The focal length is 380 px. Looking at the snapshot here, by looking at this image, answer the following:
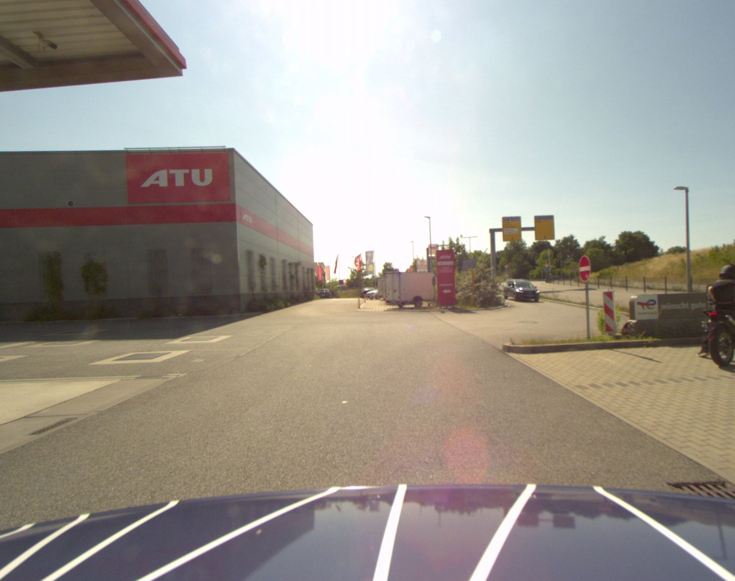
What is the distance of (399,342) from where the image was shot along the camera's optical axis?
11.1 metres

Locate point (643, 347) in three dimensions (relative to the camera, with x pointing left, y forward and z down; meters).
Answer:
(-5.92, 7.58, 1.22)

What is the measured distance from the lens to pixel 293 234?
117 ft

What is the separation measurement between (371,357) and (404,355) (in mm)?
797

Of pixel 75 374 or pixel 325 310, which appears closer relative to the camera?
pixel 75 374

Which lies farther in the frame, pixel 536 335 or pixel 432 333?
pixel 432 333

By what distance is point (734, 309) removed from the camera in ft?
18.5

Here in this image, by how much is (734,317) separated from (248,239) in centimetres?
2245

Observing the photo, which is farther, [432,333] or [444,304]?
[444,304]

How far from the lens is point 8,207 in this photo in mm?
22512

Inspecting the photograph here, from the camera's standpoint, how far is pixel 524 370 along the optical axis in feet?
22.5

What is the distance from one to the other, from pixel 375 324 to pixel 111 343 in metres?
9.16

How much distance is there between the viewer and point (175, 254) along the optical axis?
2245 cm

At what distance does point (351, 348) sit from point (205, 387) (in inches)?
162

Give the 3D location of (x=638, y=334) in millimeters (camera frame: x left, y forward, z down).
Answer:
(-6291, 8212, 1026)

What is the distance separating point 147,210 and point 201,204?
293 cm

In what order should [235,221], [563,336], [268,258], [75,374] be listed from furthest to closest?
[268,258]
[235,221]
[563,336]
[75,374]

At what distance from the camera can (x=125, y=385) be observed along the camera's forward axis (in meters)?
7.60

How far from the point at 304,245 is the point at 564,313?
2776cm

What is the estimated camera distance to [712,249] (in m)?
37.1

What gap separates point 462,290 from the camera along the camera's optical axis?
25566 mm

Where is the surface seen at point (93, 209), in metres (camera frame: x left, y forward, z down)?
(14.73, 22.32, -4.36)

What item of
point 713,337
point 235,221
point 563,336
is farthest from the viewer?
point 235,221
